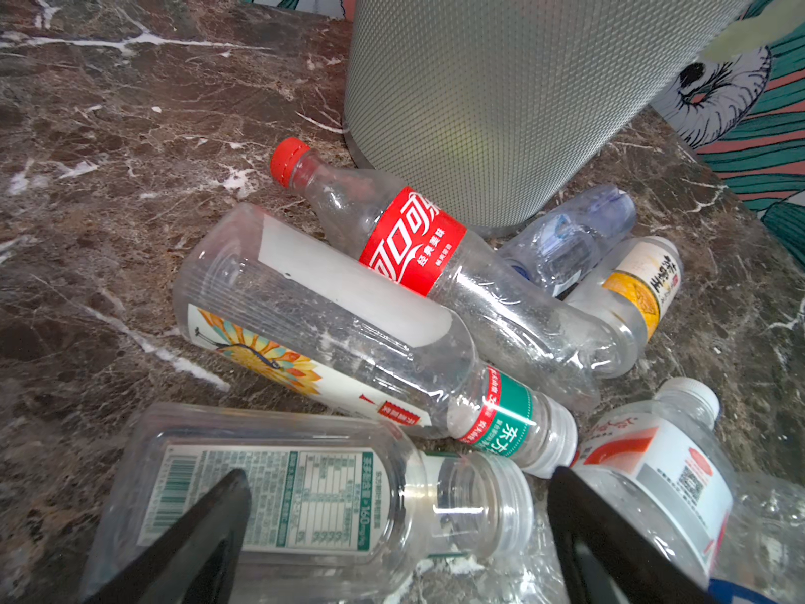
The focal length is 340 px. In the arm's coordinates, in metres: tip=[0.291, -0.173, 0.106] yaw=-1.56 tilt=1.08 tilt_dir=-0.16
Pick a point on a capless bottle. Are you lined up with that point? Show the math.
Capless bottle: at (289, 492)
Going straight down, the gripper lands at: (362, 499)
Error right in the image ~ -0.026 m
Error up in the image ~ 0.001 m
Image right, in the arm's axes = (cos(yaw), sin(yaw)) = (cos(-1.56), sin(-1.56)) = (0.011, -1.000)
Image up, in the arm's axes = (-sin(yaw), cos(yaw)) = (1.000, 0.011)
Move = error right * image right + error up * image up = -0.026 * (0.011, -1.000) + 0.001 * (1.000, 0.011) = (0.001, 0.026) m
New position = tip + move = (0.291, -0.173) + (0.001, 0.026) = (0.292, -0.147) m
Length of the move = sqrt(0.001**2 + 0.026**2) = 0.026 m
Lined up (within 0.02 m)? 0.026 >= 0.02, so no
